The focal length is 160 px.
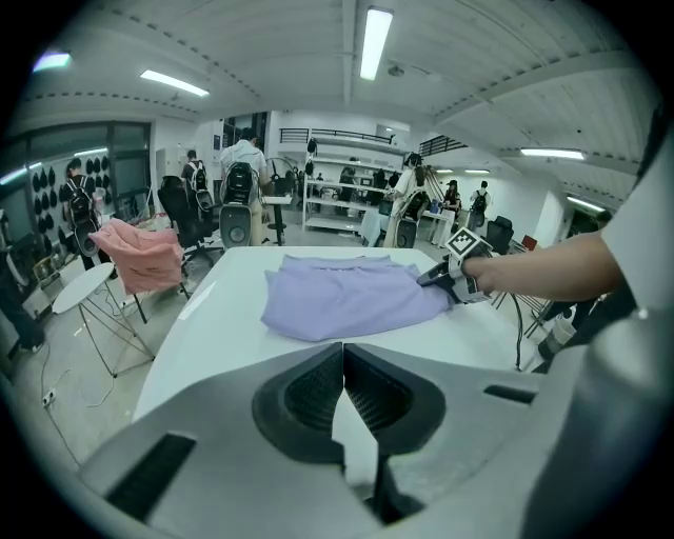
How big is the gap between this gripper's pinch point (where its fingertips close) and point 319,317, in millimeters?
195

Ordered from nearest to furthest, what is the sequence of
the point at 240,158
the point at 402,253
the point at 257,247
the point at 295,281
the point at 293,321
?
the point at 293,321
the point at 295,281
the point at 257,247
the point at 402,253
the point at 240,158

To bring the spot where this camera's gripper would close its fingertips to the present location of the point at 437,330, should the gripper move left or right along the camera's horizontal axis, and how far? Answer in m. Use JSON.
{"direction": "right", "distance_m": 0.201}

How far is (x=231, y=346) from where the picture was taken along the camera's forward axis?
0.216 metres

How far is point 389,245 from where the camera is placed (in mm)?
2236

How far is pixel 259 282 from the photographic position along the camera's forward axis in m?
0.373

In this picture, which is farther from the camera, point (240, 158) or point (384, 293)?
point (240, 158)

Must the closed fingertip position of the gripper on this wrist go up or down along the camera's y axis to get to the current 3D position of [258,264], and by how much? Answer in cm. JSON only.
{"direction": "up", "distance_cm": 6.0}

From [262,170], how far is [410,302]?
1.718 metres

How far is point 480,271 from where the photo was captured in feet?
0.904

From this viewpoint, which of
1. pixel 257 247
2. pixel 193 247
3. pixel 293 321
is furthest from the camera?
pixel 193 247

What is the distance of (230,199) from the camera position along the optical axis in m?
1.212

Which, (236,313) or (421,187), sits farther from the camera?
(421,187)

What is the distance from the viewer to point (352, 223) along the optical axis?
351.0 centimetres

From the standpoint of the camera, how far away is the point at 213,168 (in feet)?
11.401

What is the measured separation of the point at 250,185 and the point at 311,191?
7.510ft

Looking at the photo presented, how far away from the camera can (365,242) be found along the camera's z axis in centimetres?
296.0

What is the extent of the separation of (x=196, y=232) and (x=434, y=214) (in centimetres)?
411.9

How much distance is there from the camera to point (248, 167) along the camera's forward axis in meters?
1.159

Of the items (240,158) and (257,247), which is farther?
(240,158)

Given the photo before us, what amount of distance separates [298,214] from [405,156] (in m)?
3.046

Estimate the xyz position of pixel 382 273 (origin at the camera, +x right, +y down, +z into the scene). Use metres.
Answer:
(0.118, 0.017, 0.440)

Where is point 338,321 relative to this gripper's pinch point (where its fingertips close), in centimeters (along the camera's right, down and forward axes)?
(-1.3, 5.0, 18.2)

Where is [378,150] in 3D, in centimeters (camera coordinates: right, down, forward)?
(75.4, -235.9, 274.0)

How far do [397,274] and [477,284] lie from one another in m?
0.209

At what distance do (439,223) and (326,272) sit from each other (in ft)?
13.232

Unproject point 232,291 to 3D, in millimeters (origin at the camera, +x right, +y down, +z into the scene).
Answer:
(-254, 56, 328)
